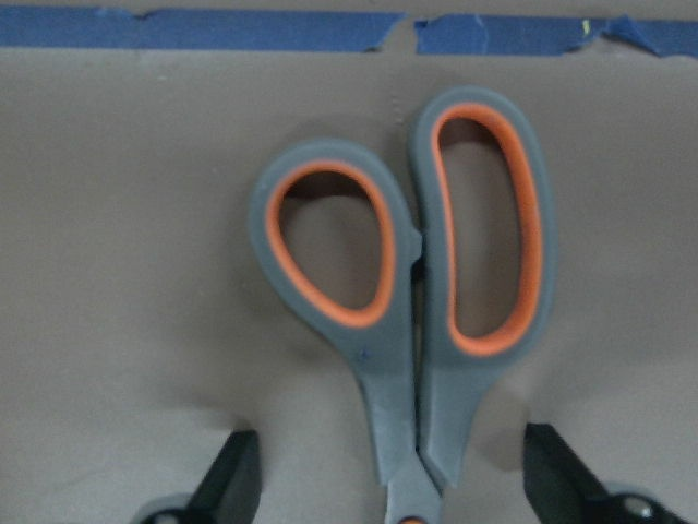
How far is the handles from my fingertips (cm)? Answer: About 3.1 centimeters.
